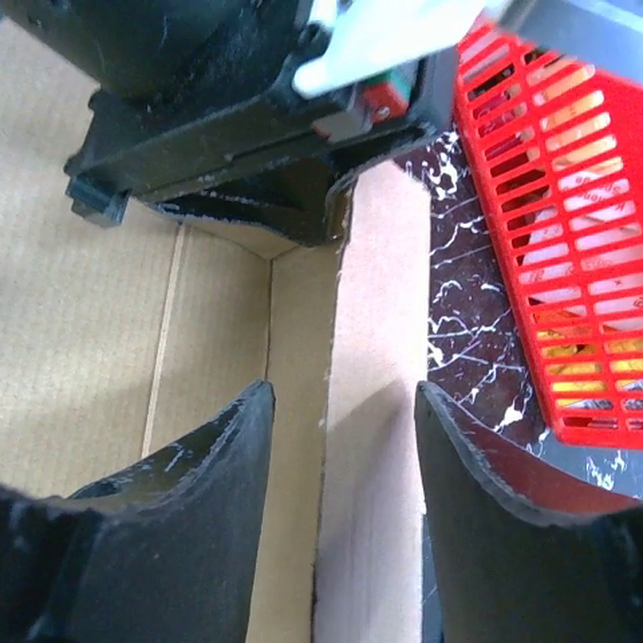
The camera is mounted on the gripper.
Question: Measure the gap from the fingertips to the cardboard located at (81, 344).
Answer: About 9.8 centimeters

